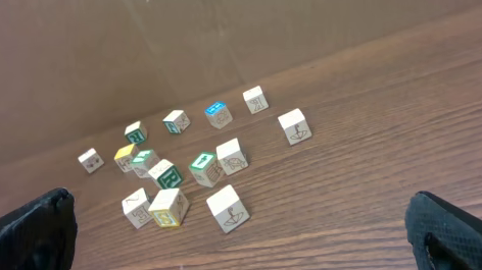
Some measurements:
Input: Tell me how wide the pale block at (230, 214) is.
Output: Approx. 30 millimeters.
